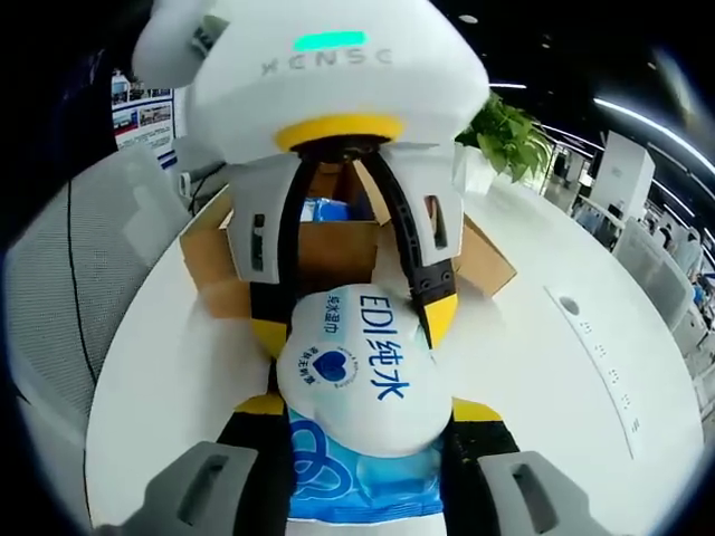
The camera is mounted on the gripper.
**Question:** Which one is farther, camera-wise: point 363,198 or the open shoe box near 335,251?
**Answer:** point 363,198

**Question:** which is nearer, point 372,276 or point 333,337
**Answer:** point 333,337

**Question:** For this image, determine the depth of point 558,190. [millimetres]
**Answer:** 3674 millimetres

**Question:** From where the camera is, is point 226,411 the more distant one compared to point 543,345? Yes or no?
**Answer:** no

**Question:** Could you estimate how far point 225,332 is from the camera (millimetres)?
**Answer:** 180 millimetres

**Question:** What's the straight distance from point 372,276 over to the open shoe box near 335,251 (millimetres)?
**Answer:** 39 millimetres

